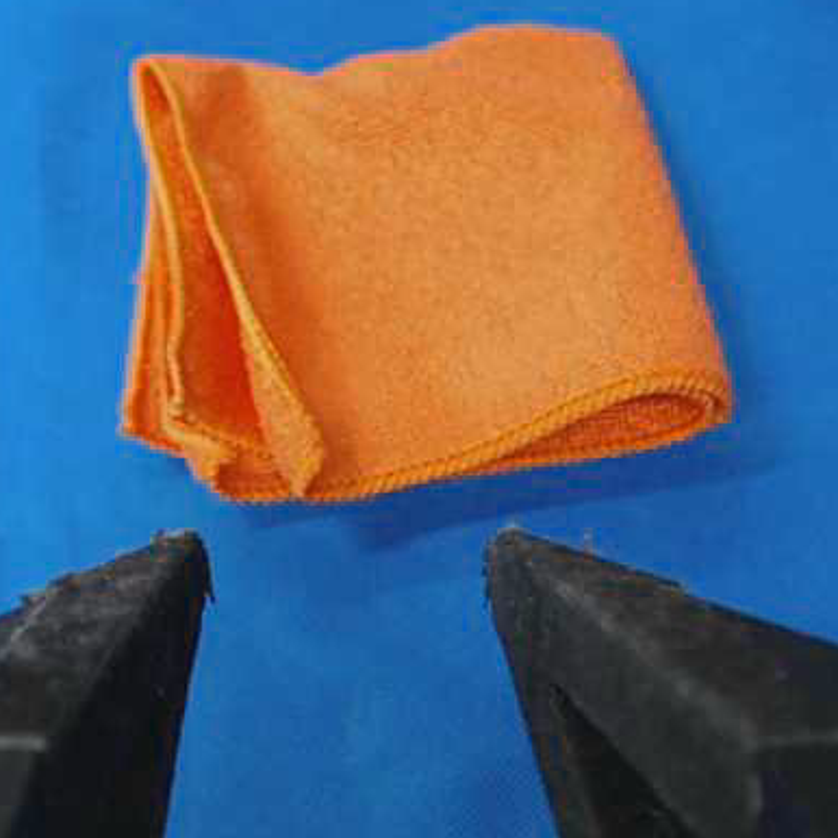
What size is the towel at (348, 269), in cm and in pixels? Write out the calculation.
Physical size ≈ 14.3 cm
Edge pixels: (140, 287), (685, 240)
Size in pixels = sqrt((685 - 140)^2 + (287 - 240)^2) = 547 px
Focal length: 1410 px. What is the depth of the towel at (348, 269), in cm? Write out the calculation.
Distance = focal length * physical size / size in pixels = 1410 * 14.3 / 547 = 36.9 cm
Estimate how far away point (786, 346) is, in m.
0.35
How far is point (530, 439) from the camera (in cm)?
32.4
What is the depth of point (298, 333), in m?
0.35
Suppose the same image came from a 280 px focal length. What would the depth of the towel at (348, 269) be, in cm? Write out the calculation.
Distance = focal length * physical size / size in pixels = 280 * 14.3 / 547 = 7.3 cm
